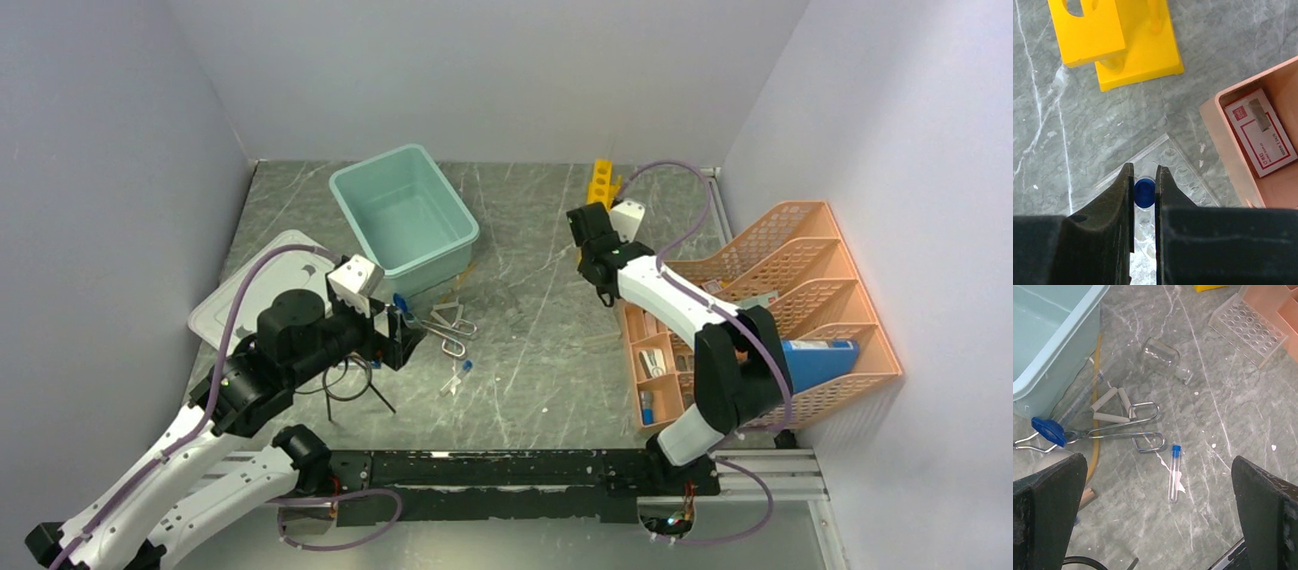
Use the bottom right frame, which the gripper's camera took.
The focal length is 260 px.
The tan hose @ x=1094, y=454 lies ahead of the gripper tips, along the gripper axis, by 125 mm.
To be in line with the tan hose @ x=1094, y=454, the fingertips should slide 103 mm to the left.
